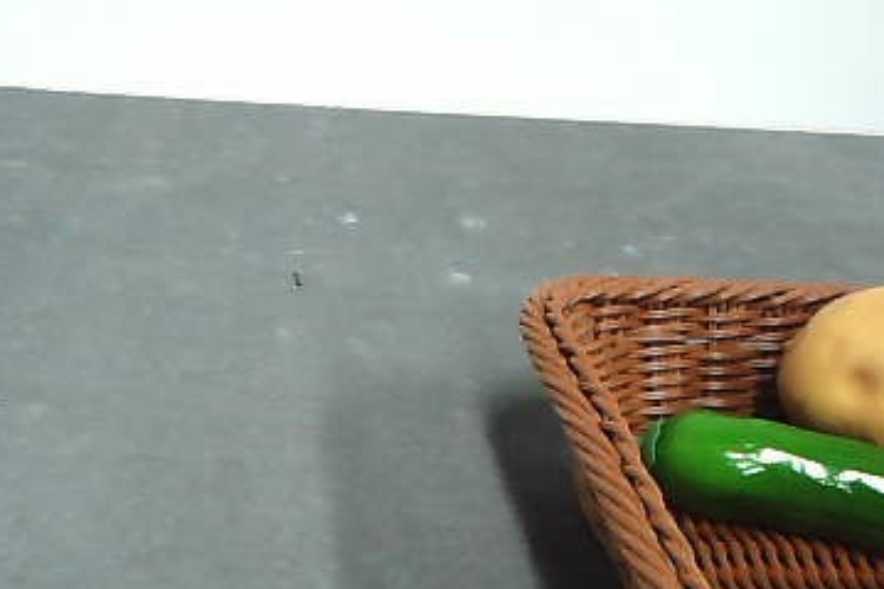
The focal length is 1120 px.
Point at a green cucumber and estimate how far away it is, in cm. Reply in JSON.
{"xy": [730, 467], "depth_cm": 33.3}
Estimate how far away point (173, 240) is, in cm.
53.5
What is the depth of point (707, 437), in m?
0.34
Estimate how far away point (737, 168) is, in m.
0.68
